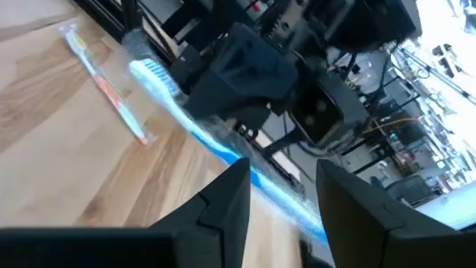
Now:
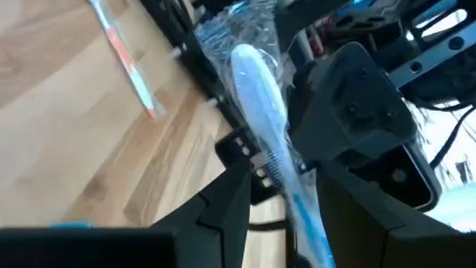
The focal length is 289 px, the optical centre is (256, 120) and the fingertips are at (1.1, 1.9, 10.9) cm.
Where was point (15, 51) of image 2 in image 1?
[14, 103]
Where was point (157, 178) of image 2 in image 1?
[154, 196]
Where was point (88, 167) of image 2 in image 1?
[86, 191]
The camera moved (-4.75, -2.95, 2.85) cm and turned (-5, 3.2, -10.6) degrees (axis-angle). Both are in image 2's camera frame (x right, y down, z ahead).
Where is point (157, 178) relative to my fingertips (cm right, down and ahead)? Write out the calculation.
Same point in image 1: (154, 196)
Lens distortion: small
Corrected for the turn = (154, 196) rotated by (5, -3.2, 10.6) degrees = (127, 150)
Shift in x = 127 − 157 = -30 px
Pixels from centre = 127 − 256 = -129 px
Depth = (focal length × move right − pixels from centre × move ahead) ÷ shift = (289 × (-4.75) − (-129) × 2.85) ÷ (-30) = (-1372.75 − (-367.65)) ÷ (-30) = -1005.1 ÷ (-30) = 33.5 cm
Right of the camera = (x − centre x) × depth ÷ focal length = (157 − 256) × 33.5 ÷ 289 = -11.5 cm
Down from the camera = (y − centre y) × depth ÷ focal length = (178 − 120) × 33.5 ÷ 289 = 6.7 cm
From the fingertips = (right, down, depth) − fingertips = (-11.5, 6.7, 33.5) − (1.1, 1.9, 10.9) = (-12.6, 4.8, 22.6) cm
Would the fingertips close on that exact spot? no
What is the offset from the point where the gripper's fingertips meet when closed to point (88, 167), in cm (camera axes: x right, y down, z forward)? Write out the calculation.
Same point in image 1: (86, 191)
Lens distortion: small
Corrected for the turn = (86, 191) rotated by (5, -3.2, 10.6) degrees = (58, 132)
Shift in y = 132 − 167 = -35 px
Pixels from centre = 132 − 120 = 12 px
Depth = (focal length × move down − pixels from centre × move ahead) ÷ shift = (289 × (-2.95) − 12 × 2.85) ÷ (-35) = (-852.55 − 34.2) ÷ (-35) = -886.75 ÷ (-35) = 25.3 cm
Right of the camera = (x − centre x) × depth ÷ focal length = (88 − 256) × 25.3 ÷ 289 = -14.7 cm
Down from the camera = (y − centre y) × depth ÷ focal length = (167 − 120) × 25.3 ÷ 289 = 4.1 cm
From the fingertips = (right, down, depth) − fingertips = (-14.7, 4.1, 25.3) − (1.1, 1.9, 10.9) = (-15.8, 2.2, 14.4) cm
Would the fingertips close on that exact spot? no
